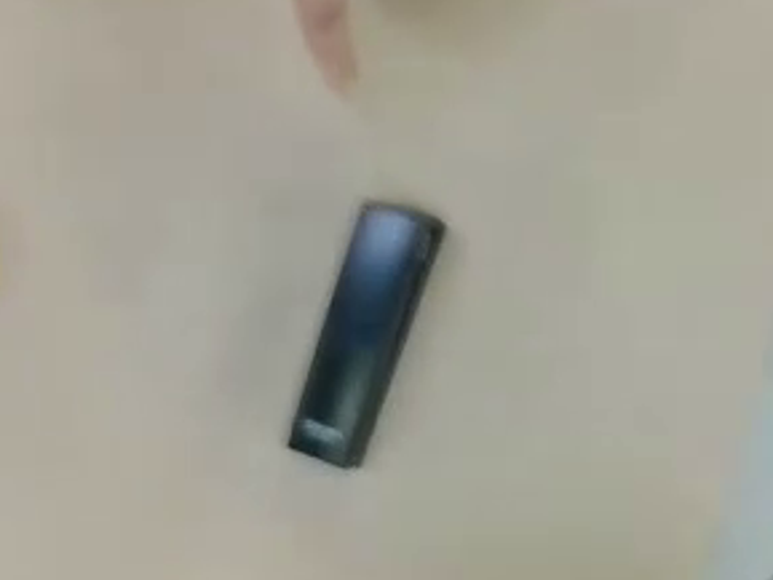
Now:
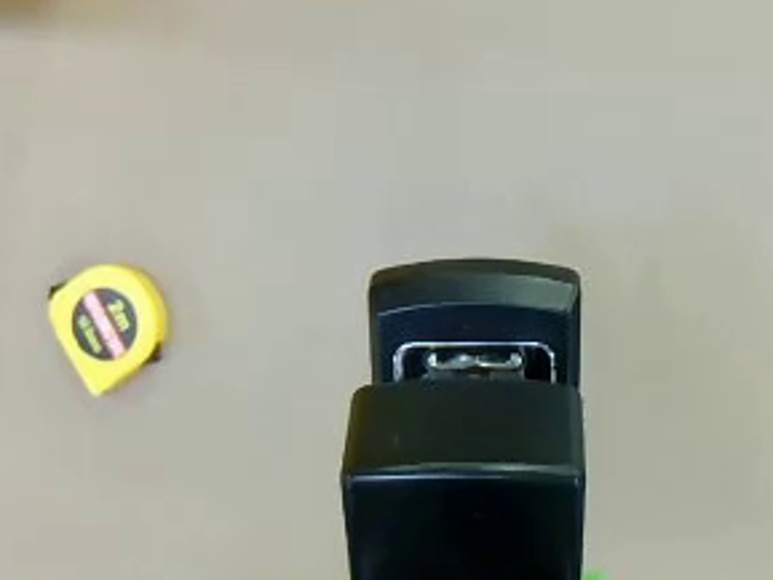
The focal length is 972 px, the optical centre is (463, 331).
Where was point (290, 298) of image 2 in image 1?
[106, 242]
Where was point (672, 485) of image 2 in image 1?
[509, 494]
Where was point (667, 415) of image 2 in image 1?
[508, 410]
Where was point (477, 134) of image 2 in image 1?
[324, 81]
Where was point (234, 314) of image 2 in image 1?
[47, 255]
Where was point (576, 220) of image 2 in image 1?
[422, 179]
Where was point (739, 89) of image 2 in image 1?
[618, 52]
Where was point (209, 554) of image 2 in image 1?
out of view
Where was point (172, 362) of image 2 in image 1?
out of view
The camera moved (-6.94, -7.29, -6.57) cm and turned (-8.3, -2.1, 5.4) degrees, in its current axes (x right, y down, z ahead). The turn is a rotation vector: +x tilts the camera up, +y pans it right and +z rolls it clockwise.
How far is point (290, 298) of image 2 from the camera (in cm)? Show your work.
Same point in image 1: (106, 242)
Lens distortion: too large to triangulate
Depth by eye ~ 50.1 cm
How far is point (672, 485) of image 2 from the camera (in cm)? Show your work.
Same point in image 1: (509, 494)
Lens distortion: small
Without the rotation = (509, 494) rotated by (8.3, 2.1, -5.4) degrees = (552, 345)
Parallax in y = 345 - 485 = -140 px
Pixels from centre = 345 - 331 = 14 px
Depth = (focal length * move down - pixels from centre * move ahead) / parallax = (972 * (-7.29) - 14 * (-6.57)) / (-140) = (-7085.88 - (-91.98)) / (-140) = -6993.9 / (-140) = 50.0 cm
